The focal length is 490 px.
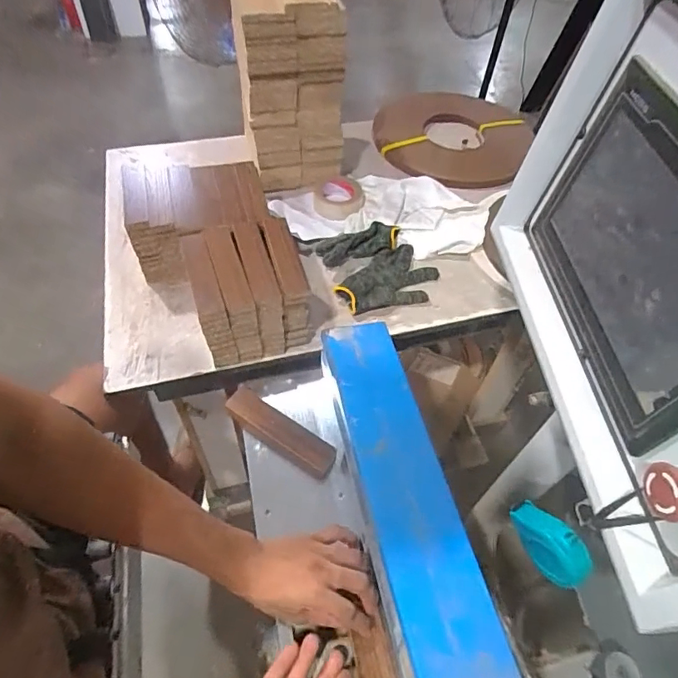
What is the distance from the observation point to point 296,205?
1.092 meters

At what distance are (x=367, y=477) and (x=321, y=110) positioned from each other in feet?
2.373

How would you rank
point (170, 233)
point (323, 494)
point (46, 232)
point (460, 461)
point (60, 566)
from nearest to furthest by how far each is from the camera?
point (60, 566) < point (323, 494) < point (170, 233) < point (460, 461) < point (46, 232)

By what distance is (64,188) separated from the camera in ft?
6.928

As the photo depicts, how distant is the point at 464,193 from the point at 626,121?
0.739m

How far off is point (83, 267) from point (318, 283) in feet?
5.351

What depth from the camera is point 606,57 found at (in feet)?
1.423

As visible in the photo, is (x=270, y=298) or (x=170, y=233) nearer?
(x=270, y=298)

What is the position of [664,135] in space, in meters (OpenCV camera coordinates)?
(0.250, -0.156, 0.365)

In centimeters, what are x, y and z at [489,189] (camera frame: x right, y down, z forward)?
(35.4, -35.3, 112.6)

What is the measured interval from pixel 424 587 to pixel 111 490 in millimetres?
342

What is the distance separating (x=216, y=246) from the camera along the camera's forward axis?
772 mm

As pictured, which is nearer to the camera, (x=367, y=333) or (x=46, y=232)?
(x=367, y=333)

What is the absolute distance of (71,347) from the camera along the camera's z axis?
2.313 m

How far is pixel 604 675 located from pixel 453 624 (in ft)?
0.605

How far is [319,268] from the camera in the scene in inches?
37.69

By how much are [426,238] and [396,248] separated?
7.9 cm

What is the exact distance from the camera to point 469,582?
531 millimetres

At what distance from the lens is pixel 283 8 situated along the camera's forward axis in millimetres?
838

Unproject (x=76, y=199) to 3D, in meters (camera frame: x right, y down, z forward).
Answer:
(-1.131, -0.603, 2.086)

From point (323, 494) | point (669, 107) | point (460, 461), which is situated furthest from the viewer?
point (460, 461)

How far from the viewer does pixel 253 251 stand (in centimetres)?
75.9

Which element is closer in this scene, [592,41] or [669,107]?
[669,107]
